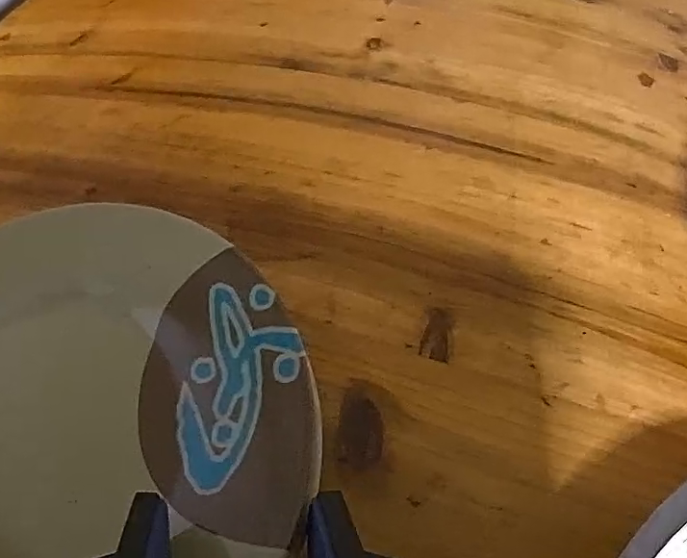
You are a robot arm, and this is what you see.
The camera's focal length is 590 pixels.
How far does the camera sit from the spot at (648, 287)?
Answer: Around 19 cm
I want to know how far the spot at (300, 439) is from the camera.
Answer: Around 12 cm
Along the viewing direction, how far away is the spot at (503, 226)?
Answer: Around 20 cm
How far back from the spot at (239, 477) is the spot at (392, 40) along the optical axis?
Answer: Around 16 cm
